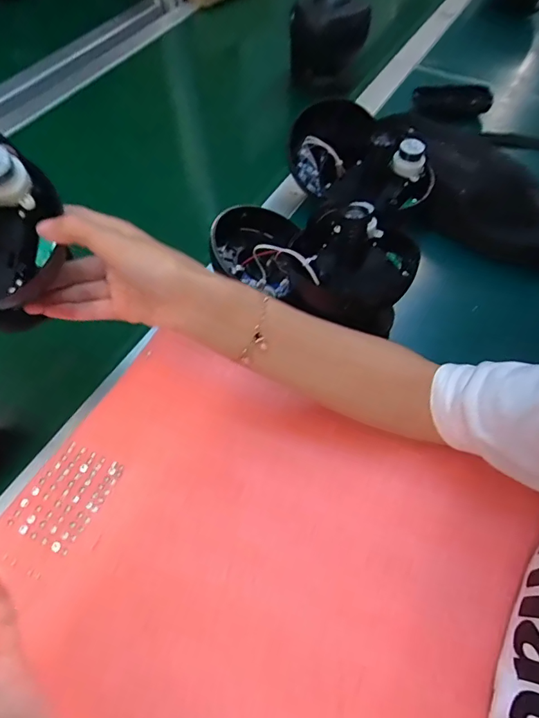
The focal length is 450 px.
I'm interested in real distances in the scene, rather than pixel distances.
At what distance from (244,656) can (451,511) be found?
182 millimetres

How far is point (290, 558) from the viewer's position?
0.335 meters

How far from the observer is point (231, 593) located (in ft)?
1.055

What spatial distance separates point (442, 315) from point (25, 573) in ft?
1.434

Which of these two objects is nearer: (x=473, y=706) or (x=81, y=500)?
(x=473, y=706)

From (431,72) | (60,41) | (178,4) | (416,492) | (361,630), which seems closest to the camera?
(361,630)

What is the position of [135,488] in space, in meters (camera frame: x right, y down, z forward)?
(-0.108, 0.105, 0.363)

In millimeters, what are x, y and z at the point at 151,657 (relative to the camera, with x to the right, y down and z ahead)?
(-77, 196, 291)

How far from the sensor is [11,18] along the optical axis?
1.319 meters

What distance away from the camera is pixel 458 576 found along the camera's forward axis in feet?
1.047

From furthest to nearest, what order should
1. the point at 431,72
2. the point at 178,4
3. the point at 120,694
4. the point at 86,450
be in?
1. the point at 178,4
2. the point at 431,72
3. the point at 86,450
4. the point at 120,694

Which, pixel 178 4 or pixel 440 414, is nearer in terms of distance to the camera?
pixel 440 414

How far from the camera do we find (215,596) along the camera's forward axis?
31.9cm

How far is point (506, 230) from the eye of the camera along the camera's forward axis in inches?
18.59

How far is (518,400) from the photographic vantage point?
28.6 centimetres

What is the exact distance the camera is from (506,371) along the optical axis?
306 mm

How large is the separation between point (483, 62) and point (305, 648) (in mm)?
948

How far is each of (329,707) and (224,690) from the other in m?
0.069

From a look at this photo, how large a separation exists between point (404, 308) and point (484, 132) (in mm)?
324

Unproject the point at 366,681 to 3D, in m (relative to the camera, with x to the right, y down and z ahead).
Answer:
(0.065, 0.215, 0.294)

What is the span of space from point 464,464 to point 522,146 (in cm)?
48.3

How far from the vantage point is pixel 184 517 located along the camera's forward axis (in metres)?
0.350

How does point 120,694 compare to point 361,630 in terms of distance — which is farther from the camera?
point 361,630
